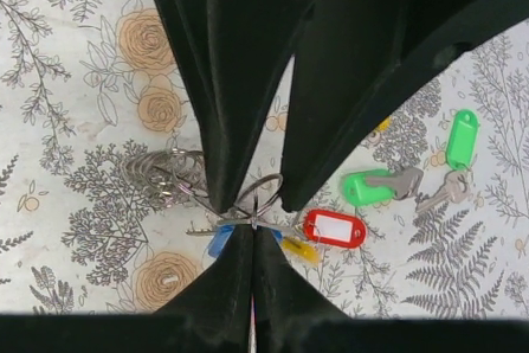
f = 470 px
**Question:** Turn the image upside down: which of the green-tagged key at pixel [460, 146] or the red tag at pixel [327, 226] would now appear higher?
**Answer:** The red tag.

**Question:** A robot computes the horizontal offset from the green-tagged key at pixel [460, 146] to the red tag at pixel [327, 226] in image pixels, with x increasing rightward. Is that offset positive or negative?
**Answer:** Negative.

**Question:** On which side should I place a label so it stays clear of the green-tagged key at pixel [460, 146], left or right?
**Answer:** Left.

